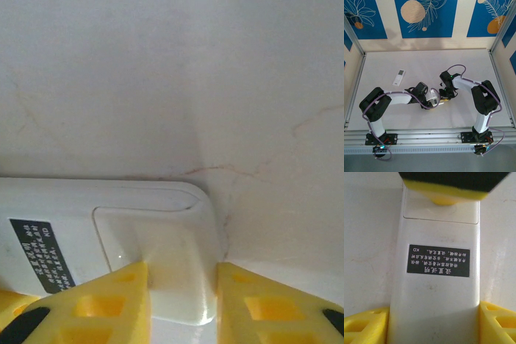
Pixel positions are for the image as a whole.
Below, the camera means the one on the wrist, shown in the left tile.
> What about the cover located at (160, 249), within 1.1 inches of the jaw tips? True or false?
True
